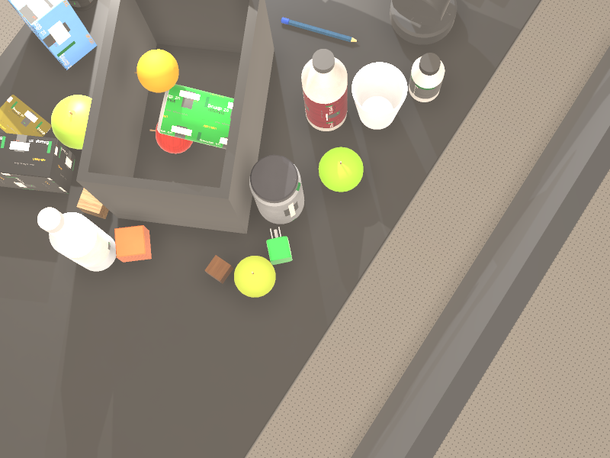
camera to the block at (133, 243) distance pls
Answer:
1.33 meters
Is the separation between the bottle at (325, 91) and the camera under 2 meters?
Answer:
Yes
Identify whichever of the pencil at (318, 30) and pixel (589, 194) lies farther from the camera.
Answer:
The pencil at (318, 30)
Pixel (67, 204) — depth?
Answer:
1.39 meters
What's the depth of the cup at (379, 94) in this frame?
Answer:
1.40 meters
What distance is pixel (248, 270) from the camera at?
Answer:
1.30 meters
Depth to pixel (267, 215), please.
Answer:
1.33 meters
